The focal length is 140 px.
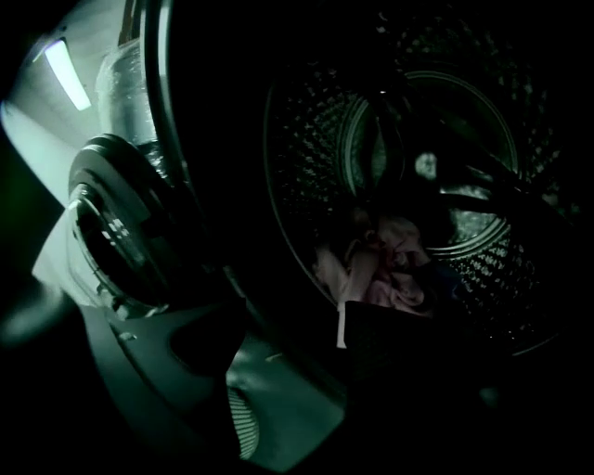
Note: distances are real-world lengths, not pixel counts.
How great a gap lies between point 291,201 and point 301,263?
17.1 cm

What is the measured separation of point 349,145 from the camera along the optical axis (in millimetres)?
382

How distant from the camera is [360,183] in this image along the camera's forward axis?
42.6 cm

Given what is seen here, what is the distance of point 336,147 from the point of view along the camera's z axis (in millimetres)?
378

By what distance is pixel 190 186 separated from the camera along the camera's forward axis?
0.338 feet

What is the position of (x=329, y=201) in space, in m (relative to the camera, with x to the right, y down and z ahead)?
(0.102, -0.102, 0.413)

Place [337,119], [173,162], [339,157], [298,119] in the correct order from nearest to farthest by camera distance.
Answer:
[173,162] < [298,119] < [337,119] < [339,157]

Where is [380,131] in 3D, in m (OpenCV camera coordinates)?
(0.224, -0.276, 0.288)

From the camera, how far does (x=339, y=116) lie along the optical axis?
0.305 metres

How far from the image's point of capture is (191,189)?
10.5cm

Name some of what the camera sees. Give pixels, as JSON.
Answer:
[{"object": "pink clothes", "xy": [391, 270]}, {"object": "drum", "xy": [436, 167]}]

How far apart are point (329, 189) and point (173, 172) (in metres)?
0.381

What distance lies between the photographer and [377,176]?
362mm

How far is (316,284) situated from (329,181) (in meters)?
0.321

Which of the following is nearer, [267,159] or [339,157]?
[267,159]

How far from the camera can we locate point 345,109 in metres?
0.294

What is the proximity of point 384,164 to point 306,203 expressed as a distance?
9.70 inches
